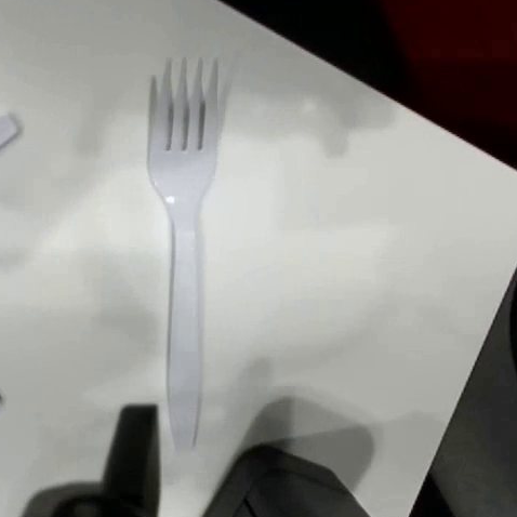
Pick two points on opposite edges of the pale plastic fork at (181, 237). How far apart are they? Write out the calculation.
Actual size ≈ 14.5 cm
Edge pixels: (174, 438), (187, 81)
Size in pixels = √((187 - 174)² + (438 - 81)²) = 357 px
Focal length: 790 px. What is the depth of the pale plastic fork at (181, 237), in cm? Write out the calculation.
Distance from the camera = focal length · actual size / size in pixels = 790 · 14.5 / 357 = 32.1 cm
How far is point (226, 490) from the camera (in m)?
0.344
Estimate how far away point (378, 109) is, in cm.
31.4
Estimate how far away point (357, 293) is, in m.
0.342
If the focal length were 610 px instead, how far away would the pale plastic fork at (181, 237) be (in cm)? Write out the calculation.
Distance from the camera = focal length · actual size / size in pixels = 610 · 14.5 / 357 = 24.8 cm
